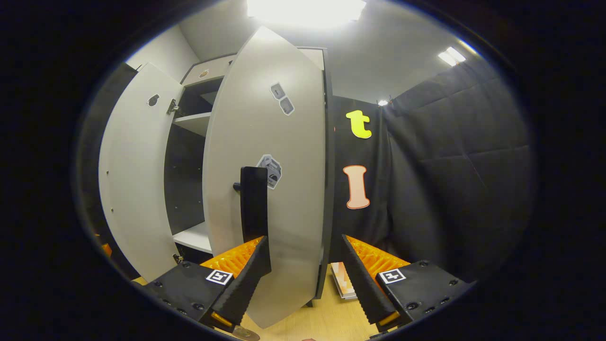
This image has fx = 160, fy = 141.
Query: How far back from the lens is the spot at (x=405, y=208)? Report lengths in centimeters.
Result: Roughly 79.0 centimeters from the viewpoint.
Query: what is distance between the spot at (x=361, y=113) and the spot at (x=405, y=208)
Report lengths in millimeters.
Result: That's roughly 869 millimeters.
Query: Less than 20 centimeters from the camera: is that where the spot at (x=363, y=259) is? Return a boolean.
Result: True
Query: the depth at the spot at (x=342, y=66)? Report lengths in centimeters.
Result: Around 106.3 centimeters.
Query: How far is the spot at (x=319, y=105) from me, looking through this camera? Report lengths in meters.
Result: It's 0.345 meters away.
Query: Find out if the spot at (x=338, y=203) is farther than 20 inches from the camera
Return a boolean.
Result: True
